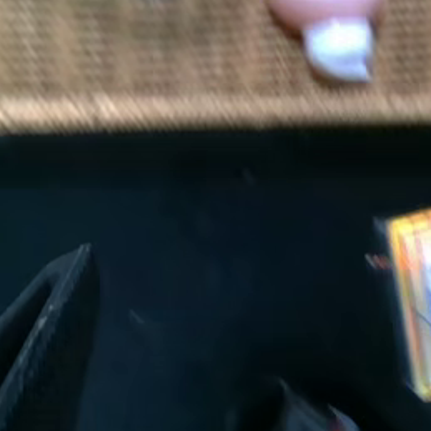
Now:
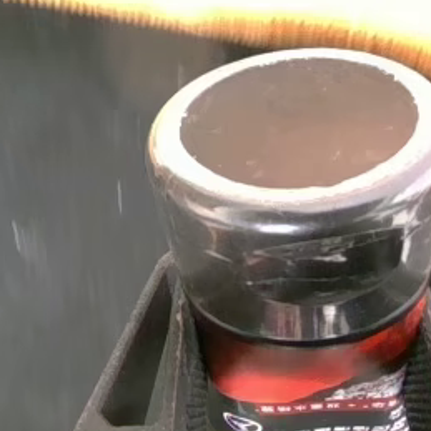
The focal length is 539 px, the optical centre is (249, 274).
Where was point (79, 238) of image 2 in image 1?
[180, 315]
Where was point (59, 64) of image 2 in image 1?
[150, 181]
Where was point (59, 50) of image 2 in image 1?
[148, 171]
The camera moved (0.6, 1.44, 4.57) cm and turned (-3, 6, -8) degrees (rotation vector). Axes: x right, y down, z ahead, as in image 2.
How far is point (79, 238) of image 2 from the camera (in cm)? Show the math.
Match in image 1: (180, 315)
Lens distortion: small
Without the rotation = (180, 315) rotated by (3, -6, 8) degrees = (119, 273)
Parallax in x = 119 − 79 = 40 px
Pixels from centre = 119 − 249 = -130 px
Depth = (focal length × move right − pixels from centre × move ahead) / parallax = (539 × 0.6 − (-130) × 4.57) / 40 = (323.4 − (-594.1)) / 40 = 917.5 / 40 = 22.9 cm
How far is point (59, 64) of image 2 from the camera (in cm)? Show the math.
Match in image 1: (150, 181)
Lens distortion: small
Without the rotation = (150, 181) rotated by (3, -6, 8) degrees = (106, 132)
Parallax in y = 132 − 64 = 68 px
Pixels from centre = 132 − 274 = -142 px
Depth = (focal length × move down − pixels from centre × move ahead) / parallax = (539 × 1.44 − (-142) × 4.57) / 68 = (776.16 − (-648.94)) / 68 = 1425.1 / 68 = 21.0 cm
